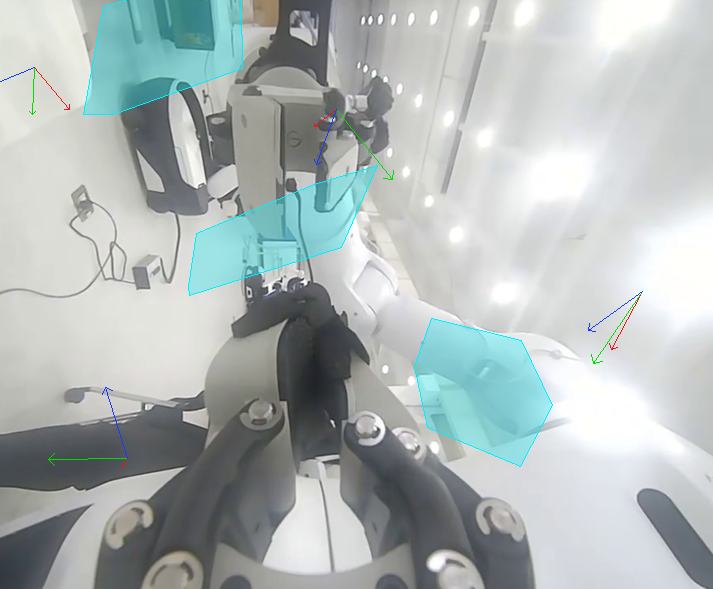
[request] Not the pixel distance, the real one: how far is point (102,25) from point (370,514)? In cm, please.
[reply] about 244.7 cm
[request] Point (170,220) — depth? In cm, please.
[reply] about 252.9 cm
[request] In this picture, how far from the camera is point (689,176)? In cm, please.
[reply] about 398.2 cm
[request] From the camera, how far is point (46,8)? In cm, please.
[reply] about 35.6 cm
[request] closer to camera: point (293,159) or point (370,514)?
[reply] point (370,514)
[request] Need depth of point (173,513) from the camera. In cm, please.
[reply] about 6.6 cm
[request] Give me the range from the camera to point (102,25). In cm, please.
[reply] about 176.9 cm
